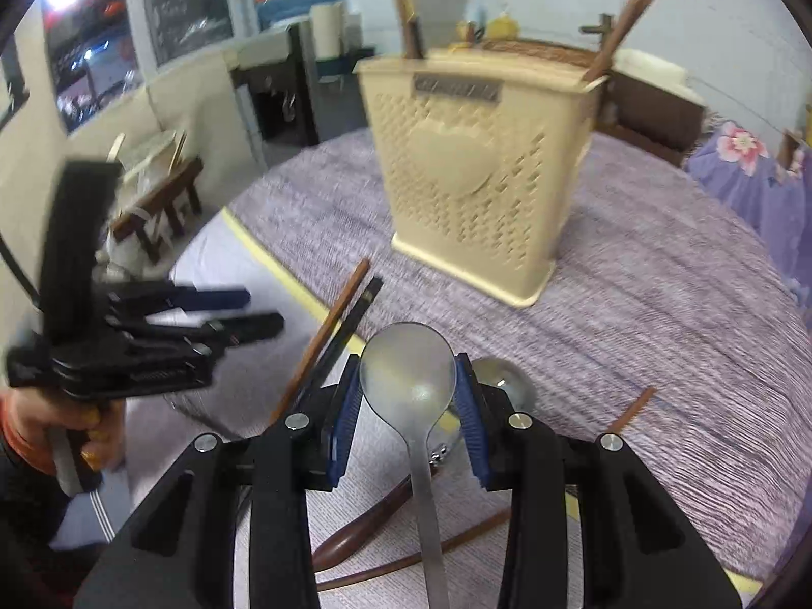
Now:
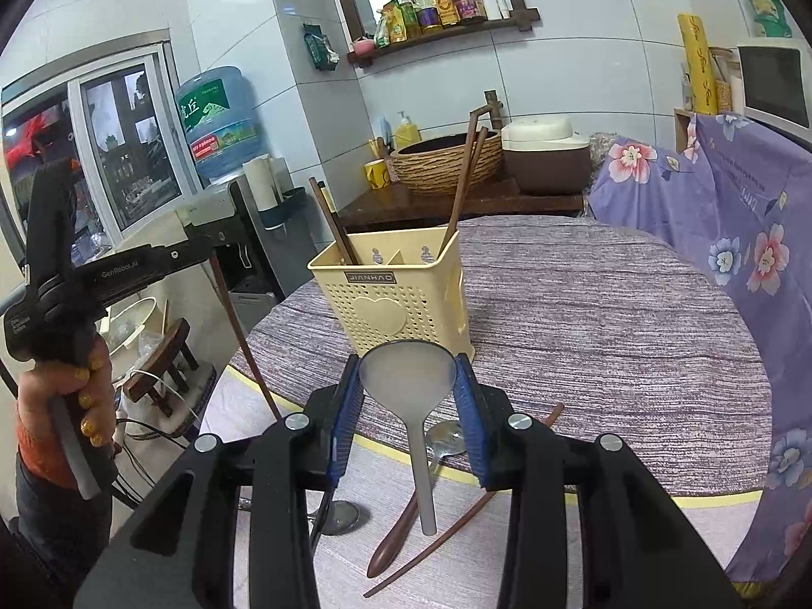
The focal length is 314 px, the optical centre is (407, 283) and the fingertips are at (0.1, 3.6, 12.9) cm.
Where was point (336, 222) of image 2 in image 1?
[414, 32]
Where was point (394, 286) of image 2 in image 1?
[493, 110]
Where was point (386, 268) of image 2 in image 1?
[490, 77]
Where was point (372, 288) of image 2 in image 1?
[453, 108]
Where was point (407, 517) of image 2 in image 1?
[393, 504]
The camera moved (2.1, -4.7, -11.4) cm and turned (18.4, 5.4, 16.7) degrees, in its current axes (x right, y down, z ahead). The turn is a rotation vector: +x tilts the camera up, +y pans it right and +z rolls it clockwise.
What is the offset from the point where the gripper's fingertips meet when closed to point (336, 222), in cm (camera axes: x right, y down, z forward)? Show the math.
In image 1: (414, 32)
Lens distortion: too large to triangulate
Depth by eye ≈ 33.8 cm
Right of the camera ≈ -8.0 cm
Down from the camera ≈ -6.8 cm
From the fingertips = (right, down, depth) − fingertips = (-8.0, -6.8, 33.8) − (0.1, 3.6, 12.9) = (-8.1, -10.4, 20.9) cm
Between the fingers? no
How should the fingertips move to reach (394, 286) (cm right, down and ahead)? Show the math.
In image 1: (493, 110)
Lens distortion: too large to triangulate
Depth by eye ≈ 26.9 cm
Right of the camera = (x − centre x) × depth / focal length = (394 − 407) × 26.9 / 314 = -1.1 cm
Down from the camera = (y − centre y) × depth / focal length = (286 − 283) × 26.9 / 314 = 0.3 cm
From the fingertips = (right, down, depth) − fingertips = (-1.1, 0.3, 26.9) − (0.1, 3.6, 12.9) = (-1.2, -3.3, 14.0) cm
Between the fingers? no
